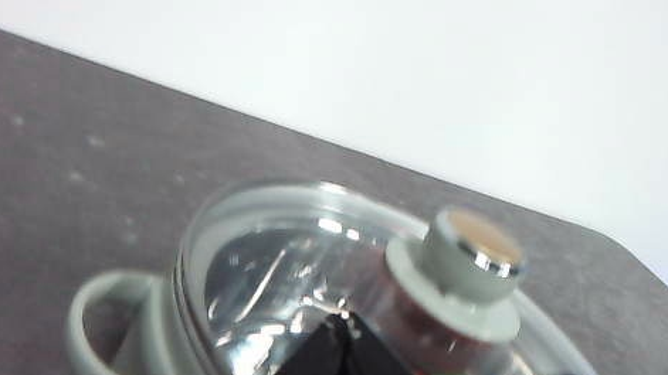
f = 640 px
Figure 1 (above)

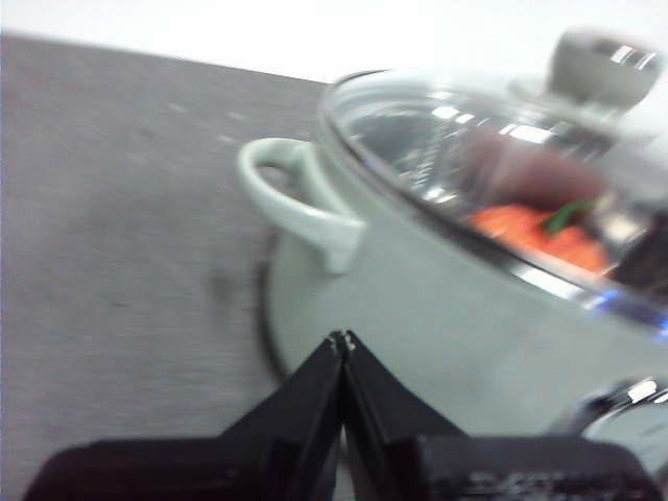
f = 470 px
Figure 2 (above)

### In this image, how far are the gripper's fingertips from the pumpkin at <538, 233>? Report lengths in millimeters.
roughly 165 mm

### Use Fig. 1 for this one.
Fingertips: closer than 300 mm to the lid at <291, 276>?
yep

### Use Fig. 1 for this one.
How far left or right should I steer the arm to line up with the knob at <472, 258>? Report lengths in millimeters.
54 mm to the right

